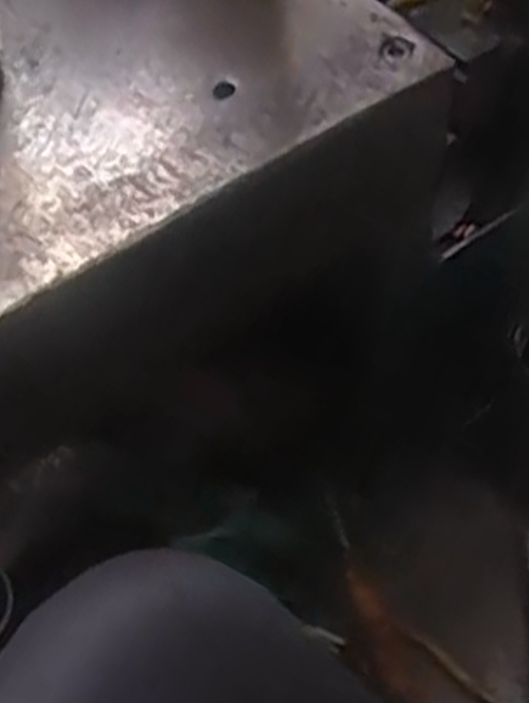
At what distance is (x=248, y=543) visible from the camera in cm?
88.1

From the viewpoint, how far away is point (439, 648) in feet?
2.897

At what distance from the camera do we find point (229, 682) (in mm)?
400

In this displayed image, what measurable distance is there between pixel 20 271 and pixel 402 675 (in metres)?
0.471

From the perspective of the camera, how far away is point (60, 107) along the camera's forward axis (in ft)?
2.013

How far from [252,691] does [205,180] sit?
0.275 m

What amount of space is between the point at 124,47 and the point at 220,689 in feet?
1.308

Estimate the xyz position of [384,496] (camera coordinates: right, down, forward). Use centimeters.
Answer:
(10.0, 12.0, 95.7)

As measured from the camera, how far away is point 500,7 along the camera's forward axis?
789 mm

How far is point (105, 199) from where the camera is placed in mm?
572

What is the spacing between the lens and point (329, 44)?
644mm

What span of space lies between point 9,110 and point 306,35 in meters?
0.176

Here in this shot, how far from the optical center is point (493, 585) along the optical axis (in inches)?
39.00

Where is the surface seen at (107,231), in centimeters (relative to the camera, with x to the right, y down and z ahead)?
(-7.9, -6.1, 56.1)

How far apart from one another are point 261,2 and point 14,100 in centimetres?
16.5

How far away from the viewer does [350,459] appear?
0.931 meters

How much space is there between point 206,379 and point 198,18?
0.287m

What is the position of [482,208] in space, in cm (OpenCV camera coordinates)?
(18.7, -12.4, 97.9)
